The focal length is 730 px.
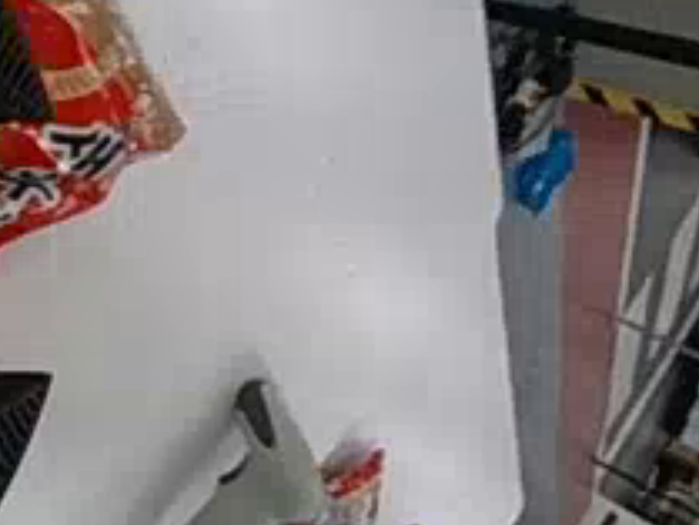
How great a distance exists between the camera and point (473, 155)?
2.119 feet

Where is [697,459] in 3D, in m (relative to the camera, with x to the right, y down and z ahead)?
(4.492, 2.567, 9.878)

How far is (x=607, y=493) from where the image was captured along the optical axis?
8.480 metres

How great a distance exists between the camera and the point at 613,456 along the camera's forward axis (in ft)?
25.948

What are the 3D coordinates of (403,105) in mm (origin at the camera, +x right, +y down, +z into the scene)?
(37, -113, 522)

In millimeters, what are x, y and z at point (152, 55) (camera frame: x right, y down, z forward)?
(-92, -97, 330)

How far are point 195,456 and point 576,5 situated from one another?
7.801ft

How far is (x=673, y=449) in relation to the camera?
10.010m

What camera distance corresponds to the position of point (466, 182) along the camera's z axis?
0.666 metres

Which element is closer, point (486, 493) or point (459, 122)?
point (459, 122)

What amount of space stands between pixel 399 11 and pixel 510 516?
4.617 feet

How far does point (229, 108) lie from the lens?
38.6 centimetres

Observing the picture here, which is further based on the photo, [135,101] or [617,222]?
[617,222]

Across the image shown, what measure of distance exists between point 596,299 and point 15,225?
191.33 inches

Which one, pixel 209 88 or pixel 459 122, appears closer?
pixel 209 88

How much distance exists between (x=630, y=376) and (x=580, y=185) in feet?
13.008

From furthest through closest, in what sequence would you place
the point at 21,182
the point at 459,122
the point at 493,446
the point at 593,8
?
the point at 593,8 → the point at 493,446 → the point at 459,122 → the point at 21,182

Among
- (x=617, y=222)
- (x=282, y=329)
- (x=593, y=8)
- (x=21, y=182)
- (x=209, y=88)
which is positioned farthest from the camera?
(x=617, y=222)

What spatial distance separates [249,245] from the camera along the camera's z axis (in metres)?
0.450

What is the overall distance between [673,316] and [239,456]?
795.3 centimetres

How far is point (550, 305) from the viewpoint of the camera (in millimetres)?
3971

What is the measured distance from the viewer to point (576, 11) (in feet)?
8.174

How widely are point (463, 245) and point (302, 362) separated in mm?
246
